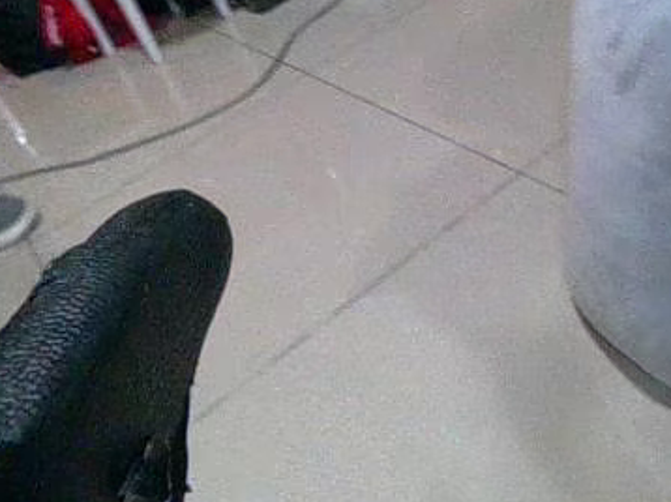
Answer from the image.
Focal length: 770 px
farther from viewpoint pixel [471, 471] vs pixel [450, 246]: pixel [450, 246]
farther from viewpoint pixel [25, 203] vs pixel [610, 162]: pixel [25, 203]
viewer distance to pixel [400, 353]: 849 millimetres
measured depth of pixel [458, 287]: 886 millimetres
